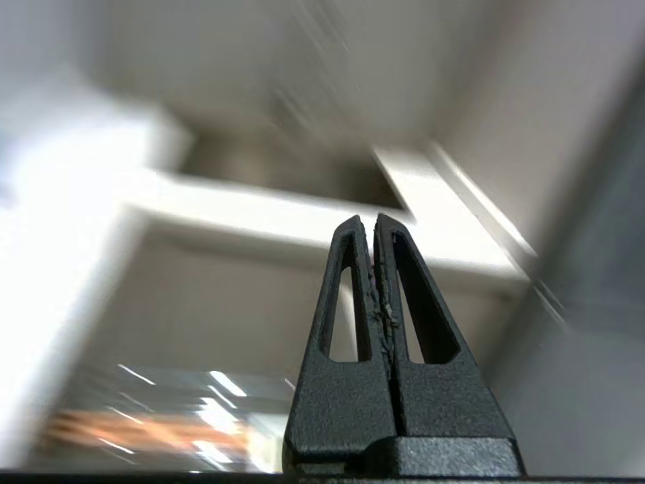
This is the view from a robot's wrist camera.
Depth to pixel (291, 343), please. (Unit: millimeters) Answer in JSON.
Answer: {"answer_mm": 881}
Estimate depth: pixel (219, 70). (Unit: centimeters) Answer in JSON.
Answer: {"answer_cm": 119.3}
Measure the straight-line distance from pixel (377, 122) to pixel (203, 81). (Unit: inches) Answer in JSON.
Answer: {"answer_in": 20.0}
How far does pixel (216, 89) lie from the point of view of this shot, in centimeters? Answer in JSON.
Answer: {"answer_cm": 121.8}
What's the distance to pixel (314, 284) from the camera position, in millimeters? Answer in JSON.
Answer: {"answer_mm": 782}
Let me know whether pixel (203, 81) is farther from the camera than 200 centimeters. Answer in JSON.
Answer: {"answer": false}
